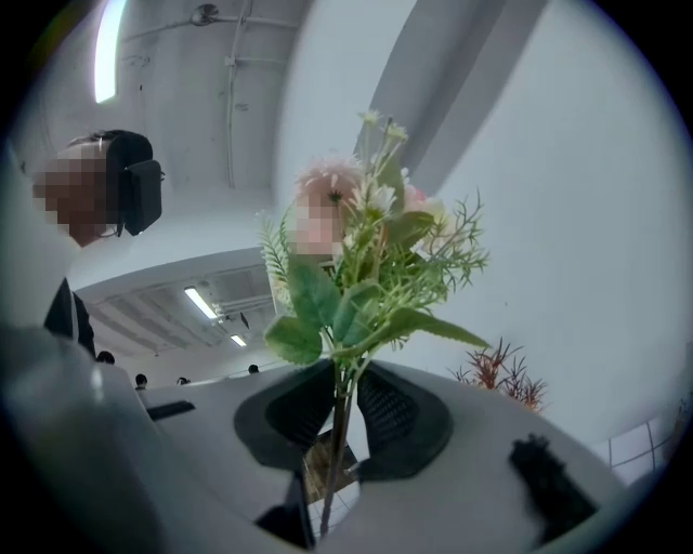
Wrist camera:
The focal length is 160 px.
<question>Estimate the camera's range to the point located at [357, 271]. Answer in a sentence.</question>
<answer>From the viewpoint of this photo, the point located at [357, 271] is 9.9 centimetres away.</answer>
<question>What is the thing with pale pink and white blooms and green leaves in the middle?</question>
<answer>A bunch of flowers</answer>
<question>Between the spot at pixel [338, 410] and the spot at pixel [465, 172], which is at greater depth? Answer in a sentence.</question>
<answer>Of the two, the spot at pixel [338, 410] and the spot at pixel [465, 172], the farther is the spot at pixel [465, 172].</answer>
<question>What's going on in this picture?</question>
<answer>A fisheye view shows a bunch of flowers and green leaves held upright in front of a black gripper, with a person wearing a black headset at the left in a white-walled room.</answer>
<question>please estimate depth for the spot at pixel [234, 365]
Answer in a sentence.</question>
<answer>The spot at pixel [234, 365] sits 386.3 centimetres from the camera.</answer>
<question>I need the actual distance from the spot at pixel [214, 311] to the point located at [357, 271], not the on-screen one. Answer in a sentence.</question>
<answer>The straight-line distance between the spot at pixel [214, 311] and the point located at [357, 271] is 352.6 centimetres.</answer>
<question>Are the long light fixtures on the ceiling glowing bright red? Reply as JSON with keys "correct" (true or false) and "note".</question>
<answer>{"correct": false, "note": "The ceiling lights are glowing white, not red."}</answer>
